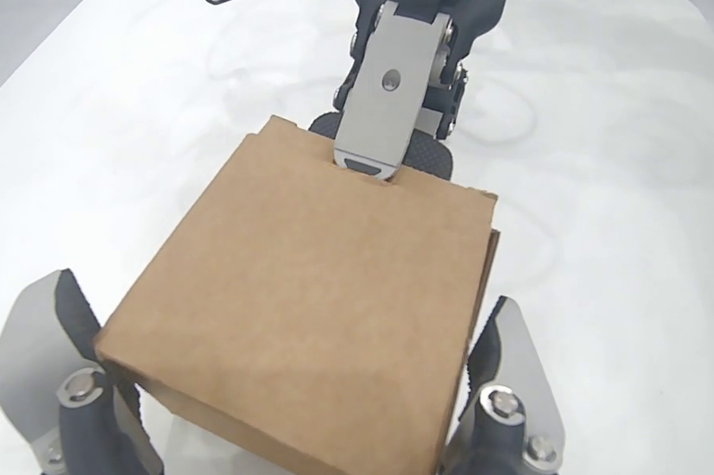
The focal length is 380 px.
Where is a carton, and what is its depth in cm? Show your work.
Position in the image: (308, 300)
Endpoints: (157, 252), (465, 363)
Span in pixels = √((465 − 157)² + (363 − 252)²) = 327 px
Real span ≈ 8.4 cm
Distance from the camera = focal length × real span / span in pixels = 380 × 8.4 / 327 = 9.8 cm
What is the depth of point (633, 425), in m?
0.16
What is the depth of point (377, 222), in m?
0.11
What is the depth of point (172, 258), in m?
0.10
